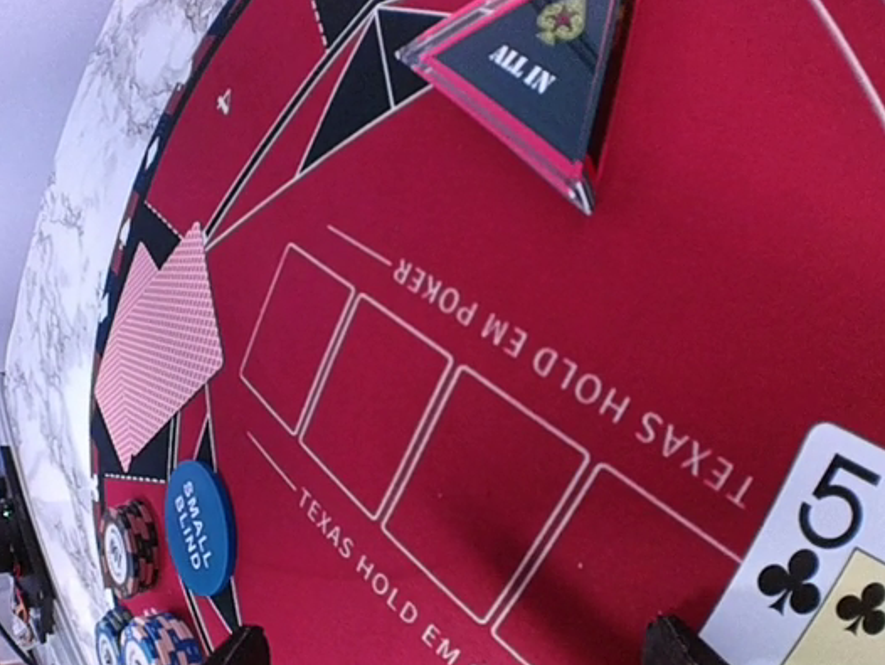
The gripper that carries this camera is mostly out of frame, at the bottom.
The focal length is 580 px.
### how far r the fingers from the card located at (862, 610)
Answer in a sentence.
The card located at (862, 610) lies roughly 2.8 in from the fingertips.

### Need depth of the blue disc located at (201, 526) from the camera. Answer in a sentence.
The z-distance from the camera to the blue disc located at (201, 526) is 7.2 in.

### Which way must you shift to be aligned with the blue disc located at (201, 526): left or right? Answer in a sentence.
Compared with the jaws, the blue disc located at (201, 526) is off to the left.

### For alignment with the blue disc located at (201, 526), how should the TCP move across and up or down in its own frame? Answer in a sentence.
In the gripper's frame, pointing the fingers straight at the blue disc located at (201, 526) calls for a shift of 3.4 in to the left and 1.7 in down.

